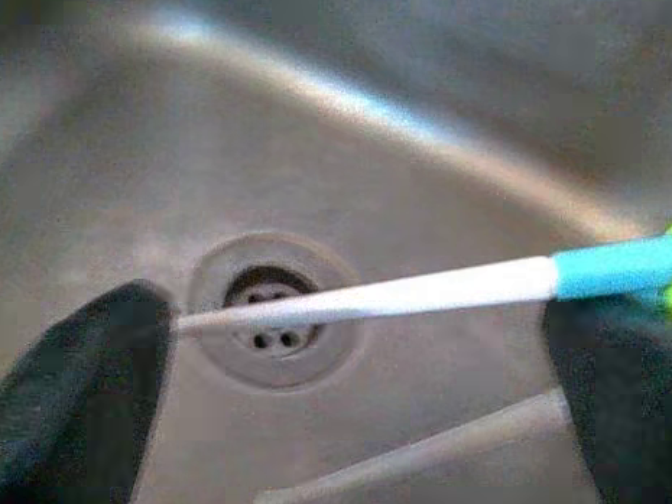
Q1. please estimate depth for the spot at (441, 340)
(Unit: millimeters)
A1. 282 millimeters

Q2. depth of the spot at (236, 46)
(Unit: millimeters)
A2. 330 millimeters

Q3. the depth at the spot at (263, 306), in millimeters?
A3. 119 millimeters

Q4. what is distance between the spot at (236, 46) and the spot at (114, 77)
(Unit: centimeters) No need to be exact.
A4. 7 centimeters

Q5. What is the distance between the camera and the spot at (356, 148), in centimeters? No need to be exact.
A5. 33 centimeters

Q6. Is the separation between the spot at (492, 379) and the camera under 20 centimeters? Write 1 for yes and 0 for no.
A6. 0

